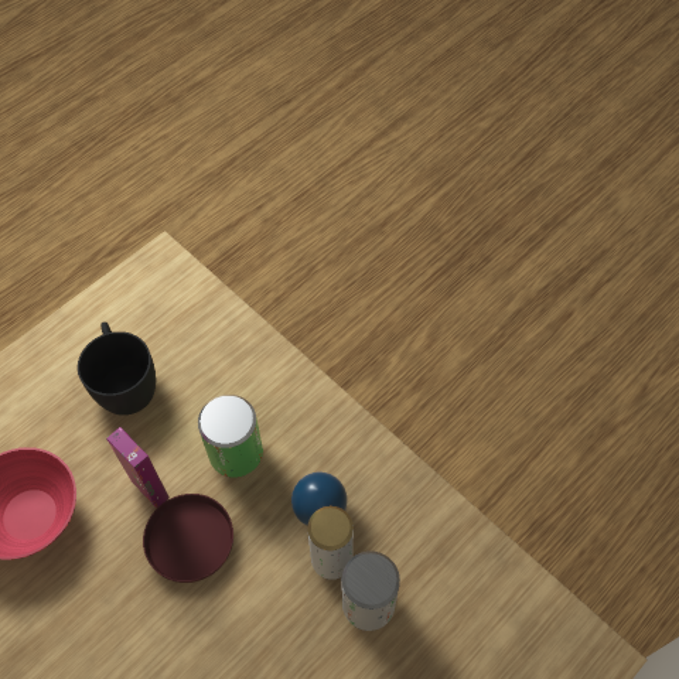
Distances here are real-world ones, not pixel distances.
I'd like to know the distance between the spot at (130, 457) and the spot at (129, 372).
Around 243 millimetres.

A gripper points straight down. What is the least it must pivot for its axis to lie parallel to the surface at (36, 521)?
Around 90°.

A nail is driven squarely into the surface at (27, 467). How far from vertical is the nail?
Around 52°.

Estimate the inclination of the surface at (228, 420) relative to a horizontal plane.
Around 0°.

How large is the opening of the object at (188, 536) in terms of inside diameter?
Around 112 millimetres.

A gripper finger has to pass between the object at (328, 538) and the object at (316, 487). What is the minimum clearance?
Around 7 millimetres.

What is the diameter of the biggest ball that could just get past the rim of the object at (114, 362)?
Around 93 millimetres.

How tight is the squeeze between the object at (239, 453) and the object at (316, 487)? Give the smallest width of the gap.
Around 68 millimetres.

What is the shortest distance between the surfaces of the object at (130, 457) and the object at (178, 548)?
Around 7 millimetres.

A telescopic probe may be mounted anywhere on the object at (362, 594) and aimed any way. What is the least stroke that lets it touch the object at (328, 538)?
Around 13 millimetres.

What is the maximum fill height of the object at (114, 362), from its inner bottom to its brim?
Around 78 millimetres.

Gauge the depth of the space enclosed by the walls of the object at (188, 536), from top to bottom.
Around 17 millimetres.

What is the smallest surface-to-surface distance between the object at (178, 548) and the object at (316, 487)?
Around 80 millimetres.

